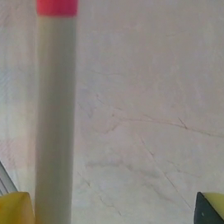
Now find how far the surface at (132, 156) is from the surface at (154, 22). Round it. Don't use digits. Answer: Four inches.
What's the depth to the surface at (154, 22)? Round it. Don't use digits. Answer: Eight inches.
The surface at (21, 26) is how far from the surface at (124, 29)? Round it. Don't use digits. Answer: Nine inches.
